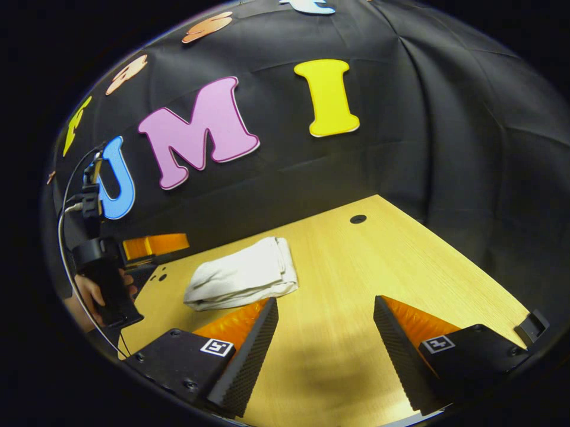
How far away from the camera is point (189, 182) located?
569 mm

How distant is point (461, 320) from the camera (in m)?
0.15

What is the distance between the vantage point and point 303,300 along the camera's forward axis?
35.7 cm

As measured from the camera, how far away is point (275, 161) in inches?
22.78

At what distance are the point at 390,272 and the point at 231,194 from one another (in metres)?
0.53

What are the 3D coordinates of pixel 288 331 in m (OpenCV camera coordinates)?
(-0.006, 0.251, 0.294)

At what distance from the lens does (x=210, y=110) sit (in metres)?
0.46

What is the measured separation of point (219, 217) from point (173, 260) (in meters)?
0.43

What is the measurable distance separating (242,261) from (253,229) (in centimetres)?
26.0

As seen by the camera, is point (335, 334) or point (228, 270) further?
point (228, 270)

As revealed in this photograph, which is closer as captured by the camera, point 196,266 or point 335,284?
point 335,284

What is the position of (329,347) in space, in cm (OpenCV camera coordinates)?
(5.9, 25.0, 23.2)

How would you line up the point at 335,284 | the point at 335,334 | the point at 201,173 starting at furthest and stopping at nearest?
the point at 201,173, the point at 335,284, the point at 335,334

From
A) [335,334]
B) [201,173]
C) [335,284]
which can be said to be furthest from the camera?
[201,173]

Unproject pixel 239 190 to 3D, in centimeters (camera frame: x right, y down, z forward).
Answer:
(-15.3, -8.5, 61.7)

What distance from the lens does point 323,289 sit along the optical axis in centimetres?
36.5

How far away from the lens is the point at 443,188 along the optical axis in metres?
0.50

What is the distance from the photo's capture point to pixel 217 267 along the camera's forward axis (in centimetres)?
48.2

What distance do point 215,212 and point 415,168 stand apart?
2.468ft

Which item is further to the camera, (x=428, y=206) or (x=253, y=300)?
(x=428, y=206)

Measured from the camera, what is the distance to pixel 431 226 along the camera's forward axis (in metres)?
0.60

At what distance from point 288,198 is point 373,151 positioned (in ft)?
1.18

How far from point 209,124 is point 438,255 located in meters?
0.72
